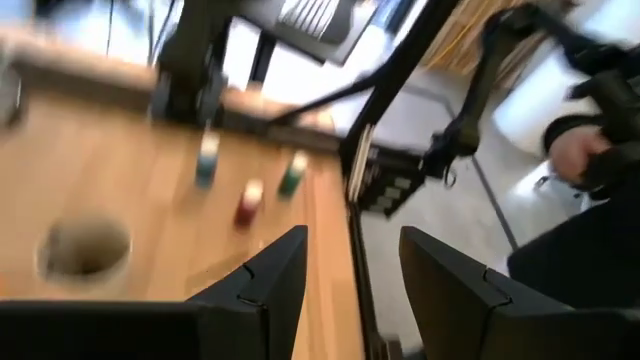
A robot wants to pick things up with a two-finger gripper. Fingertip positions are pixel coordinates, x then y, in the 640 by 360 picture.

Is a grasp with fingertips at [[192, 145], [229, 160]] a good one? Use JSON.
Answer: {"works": true}

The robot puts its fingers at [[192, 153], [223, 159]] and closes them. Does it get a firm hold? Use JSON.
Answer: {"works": true}

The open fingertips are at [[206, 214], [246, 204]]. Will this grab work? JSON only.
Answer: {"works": false, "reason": "finger_hits_object"}

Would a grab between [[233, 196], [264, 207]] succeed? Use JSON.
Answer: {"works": true}

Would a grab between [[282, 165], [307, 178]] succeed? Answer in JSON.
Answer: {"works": true}

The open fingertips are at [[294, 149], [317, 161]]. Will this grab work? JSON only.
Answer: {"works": false, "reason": "misses"}

